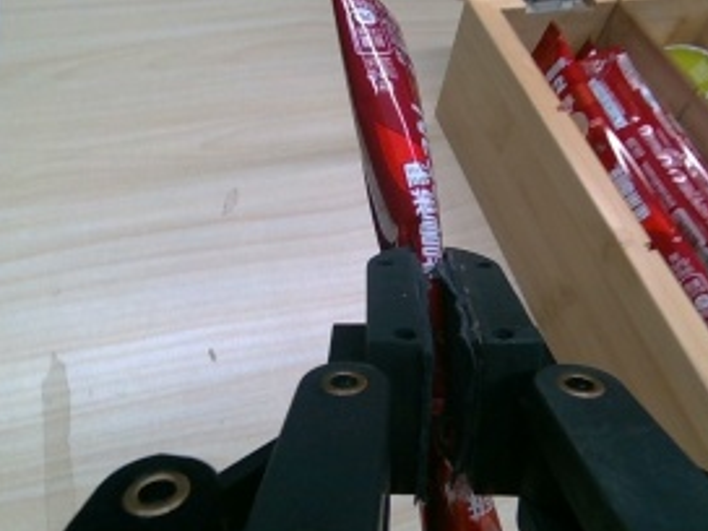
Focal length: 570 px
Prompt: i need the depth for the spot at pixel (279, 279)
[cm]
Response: Approximately 25.9 cm

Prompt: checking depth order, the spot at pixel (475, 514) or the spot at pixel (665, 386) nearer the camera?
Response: The spot at pixel (475, 514)

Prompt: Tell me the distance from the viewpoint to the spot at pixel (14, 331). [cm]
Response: Approximately 23.7 cm

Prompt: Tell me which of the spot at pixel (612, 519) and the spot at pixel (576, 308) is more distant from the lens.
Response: The spot at pixel (576, 308)

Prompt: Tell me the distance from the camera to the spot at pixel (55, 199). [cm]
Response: Approximately 27.4 cm

